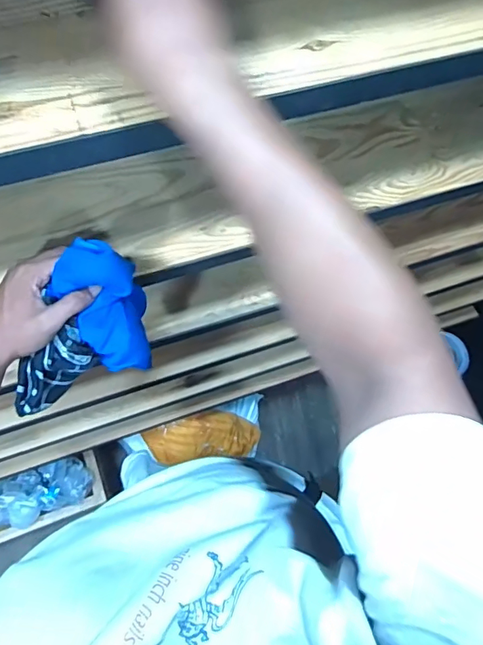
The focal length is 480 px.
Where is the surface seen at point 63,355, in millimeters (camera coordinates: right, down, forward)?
(-186, 35, 505)

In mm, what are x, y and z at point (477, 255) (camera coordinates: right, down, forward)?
(545, -155, 1115)

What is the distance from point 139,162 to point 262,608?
1.655ft

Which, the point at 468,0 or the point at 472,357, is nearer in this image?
the point at 468,0

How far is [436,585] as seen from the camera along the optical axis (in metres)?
0.235

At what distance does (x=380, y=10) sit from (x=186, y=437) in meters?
1.431

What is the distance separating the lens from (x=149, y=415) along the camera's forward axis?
1263mm

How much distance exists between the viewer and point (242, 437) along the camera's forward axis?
5.654 ft

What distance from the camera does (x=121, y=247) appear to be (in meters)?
0.577

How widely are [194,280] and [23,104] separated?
1.565ft

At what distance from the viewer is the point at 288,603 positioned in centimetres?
29.0

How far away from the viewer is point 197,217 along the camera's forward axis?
0.595 metres

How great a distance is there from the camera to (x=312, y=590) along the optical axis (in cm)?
30.1

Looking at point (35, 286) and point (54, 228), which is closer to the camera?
point (35, 286)

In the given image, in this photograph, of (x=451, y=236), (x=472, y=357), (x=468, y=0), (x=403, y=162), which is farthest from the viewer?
(x=472, y=357)

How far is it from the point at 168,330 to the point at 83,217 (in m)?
0.241

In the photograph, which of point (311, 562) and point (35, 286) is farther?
point (35, 286)

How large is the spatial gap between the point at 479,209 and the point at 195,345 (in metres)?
0.623

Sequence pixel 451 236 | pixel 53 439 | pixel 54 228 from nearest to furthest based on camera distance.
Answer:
pixel 54 228 < pixel 451 236 < pixel 53 439

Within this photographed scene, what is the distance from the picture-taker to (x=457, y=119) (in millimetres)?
696

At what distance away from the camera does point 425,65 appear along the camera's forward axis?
1.333ft

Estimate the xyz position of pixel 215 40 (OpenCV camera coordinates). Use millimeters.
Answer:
(-16, -170, 292)

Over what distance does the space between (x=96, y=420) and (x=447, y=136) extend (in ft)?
3.105
